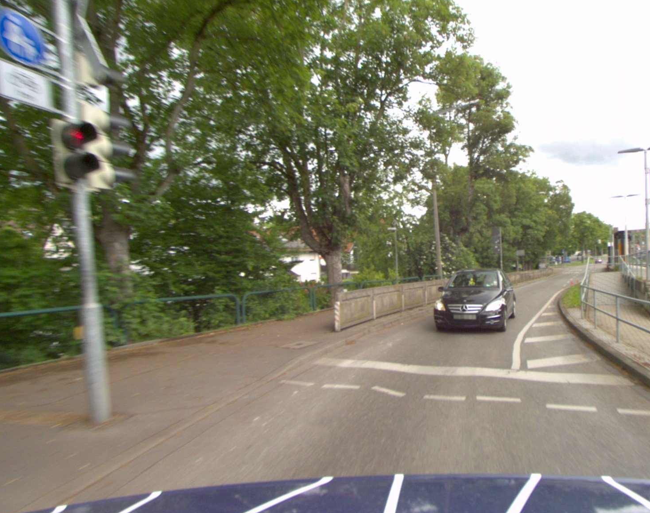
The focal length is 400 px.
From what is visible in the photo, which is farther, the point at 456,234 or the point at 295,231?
the point at 456,234

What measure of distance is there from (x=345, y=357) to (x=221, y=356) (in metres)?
2.32

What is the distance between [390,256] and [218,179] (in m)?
19.2

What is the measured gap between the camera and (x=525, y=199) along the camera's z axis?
5223 cm

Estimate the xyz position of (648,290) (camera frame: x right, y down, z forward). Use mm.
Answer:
(9142, 940, 9921)

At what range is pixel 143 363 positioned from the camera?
25.1 feet

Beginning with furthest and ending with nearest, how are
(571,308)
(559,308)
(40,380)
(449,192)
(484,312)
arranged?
1. (449,192)
2. (559,308)
3. (571,308)
4. (484,312)
5. (40,380)

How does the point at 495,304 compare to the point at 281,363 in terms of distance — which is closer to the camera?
the point at 281,363

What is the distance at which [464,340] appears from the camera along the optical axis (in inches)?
342

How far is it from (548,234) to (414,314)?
1918 inches

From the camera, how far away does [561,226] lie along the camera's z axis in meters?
50.6

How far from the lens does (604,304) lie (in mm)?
12055

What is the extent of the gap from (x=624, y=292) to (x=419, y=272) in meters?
14.8

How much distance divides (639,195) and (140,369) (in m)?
22.0

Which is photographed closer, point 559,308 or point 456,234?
point 559,308

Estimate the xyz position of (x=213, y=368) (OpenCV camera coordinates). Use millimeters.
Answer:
(-1753, 1860, 7091)

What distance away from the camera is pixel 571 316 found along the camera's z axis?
10710mm

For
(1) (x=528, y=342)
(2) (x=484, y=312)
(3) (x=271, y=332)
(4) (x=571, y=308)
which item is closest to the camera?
(1) (x=528, y=342)

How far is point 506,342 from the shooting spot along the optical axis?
834 centimetres

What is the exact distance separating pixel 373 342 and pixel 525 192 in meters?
42.7

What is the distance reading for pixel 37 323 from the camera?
7.30m

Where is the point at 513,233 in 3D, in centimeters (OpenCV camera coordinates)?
(2021, -251, 4033)

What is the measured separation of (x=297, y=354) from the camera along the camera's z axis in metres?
7.83
